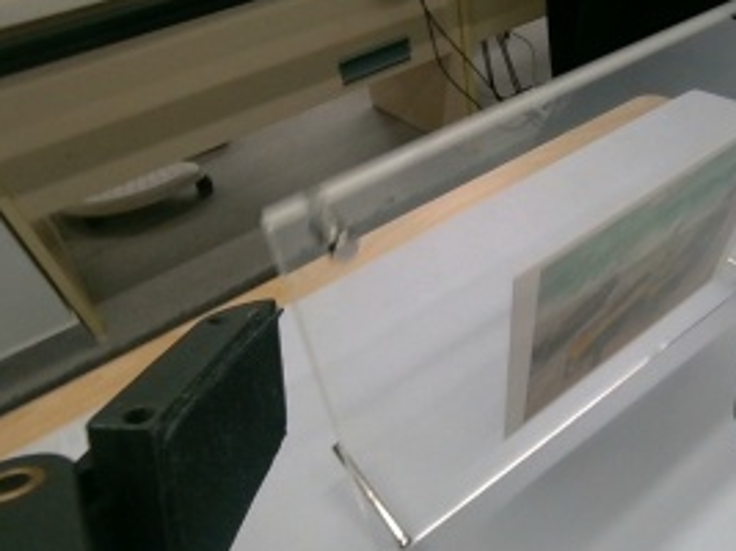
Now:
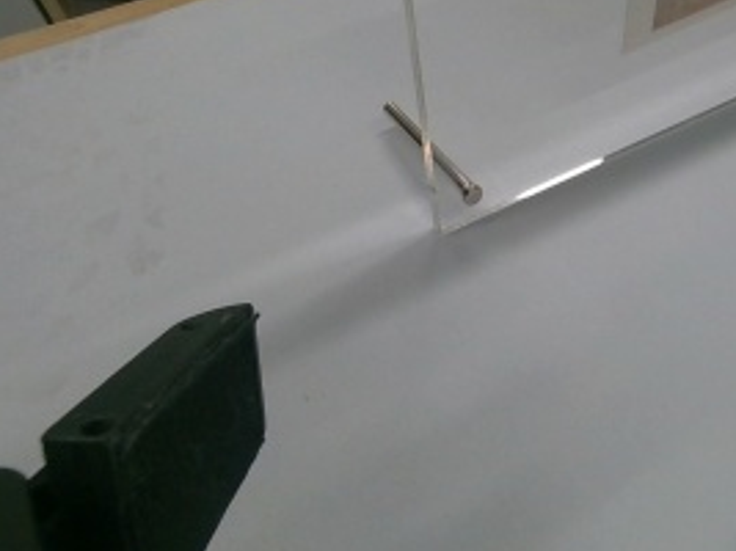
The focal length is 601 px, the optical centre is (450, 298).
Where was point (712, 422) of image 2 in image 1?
out of view
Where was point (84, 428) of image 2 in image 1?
on the gripper
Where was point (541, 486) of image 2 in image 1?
out of view
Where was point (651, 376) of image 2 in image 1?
out of view
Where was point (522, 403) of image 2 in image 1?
out of view
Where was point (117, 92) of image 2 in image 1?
hidden
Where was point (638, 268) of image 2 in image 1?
out of view
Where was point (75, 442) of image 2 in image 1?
on the gripper
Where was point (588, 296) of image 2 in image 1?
out of view
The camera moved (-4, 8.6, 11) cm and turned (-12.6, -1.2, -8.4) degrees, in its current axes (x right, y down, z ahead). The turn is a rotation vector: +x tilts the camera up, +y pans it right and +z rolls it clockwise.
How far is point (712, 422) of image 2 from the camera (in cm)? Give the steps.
Same point in image 1: out of view, so can't triangulate
Depth by eye ~ 18.0 cm
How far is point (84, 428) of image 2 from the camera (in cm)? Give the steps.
Same point in image 1: it moves with the camera, so can't triangulate
Depth by eye ~ 6.4 cm
